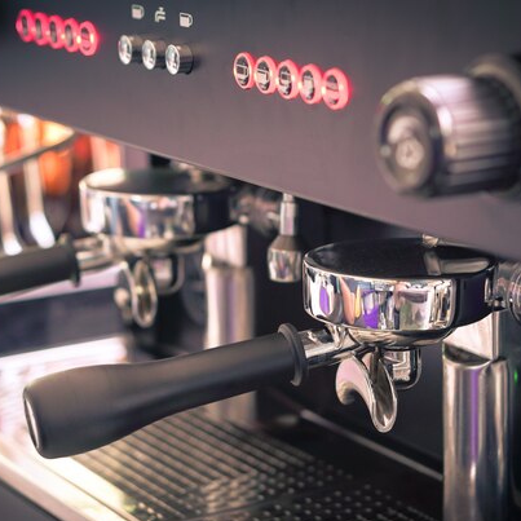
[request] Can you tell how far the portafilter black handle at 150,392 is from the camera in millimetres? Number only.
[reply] 818
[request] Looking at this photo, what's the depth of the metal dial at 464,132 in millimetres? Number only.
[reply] 647
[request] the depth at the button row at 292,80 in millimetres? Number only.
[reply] 757
